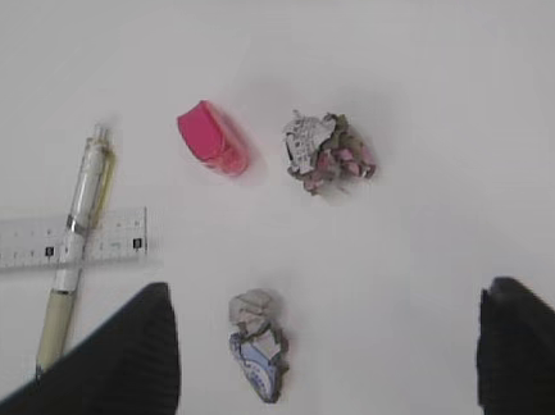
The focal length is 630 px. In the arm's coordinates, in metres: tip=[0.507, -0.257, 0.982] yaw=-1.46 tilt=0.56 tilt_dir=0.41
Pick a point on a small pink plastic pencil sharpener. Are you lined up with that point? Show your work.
Small pink plastic pencil sharpener: at (209, 136)
Going straight down, the gripper lands at: (390, 259)
Offset right in the picture ≈ -0.085 m
Offset up in the picture ≈ 0.062 m
Picture right, in the arm's axes = (cos(yaw), sin(yaw)) = (cos(-1.46), sin(-1.46)) = (0.111, -0.994)
Picture up, in the arm's axes = (-sin(yaw), cos(yaw)) = (0.994, 0.111)
Move = offset right × picture right + offset up × picture up = -0.085 × (0.111, -0.994) + 0.062 × (0.994, 0.111) = (0.052, 0.091) m
Target = tip + move = (0.507, -0.257) + (0.052, 0.091) = (0.559, -0.166) m
Distance to move = √(0.052² + 0.091²) = 0.105 m
Lined up (within 0.02 m)? 0.105 ≥ 0.02, so no
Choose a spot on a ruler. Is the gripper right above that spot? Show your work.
Ruler: at (16, 245)
Going straight down, the gripper lands at: (390, 259)
Offset right in the picture ≈ -0.201 m
Offset up in the picture ≈ 0.010 m
Picture right, in the arm's axes = (cos(yaw), sin(yaw)) = (cos(-1.46), sin(-1.46)) = (0.111, -0.994)
Picture up, in the arm's axes = (-sin(yaw), cos(yaw)) = (0.994, 0.111)
Move = offset right × picture right + offset up × picture up = -0.201 × (0.111, -0.994) + 0.010 × (0.994, 0.111) = (-0.012, 0.201) m
Target = tip + move = (0.507, -0.257) + (-0.012, 0.201) = (0.495, -0.056) m
Distance to move = √((-0.012)² + 0.201²) = 0.201 m
Lined up (within 0.02 m)? 0.201 ≥ 0.02, so no
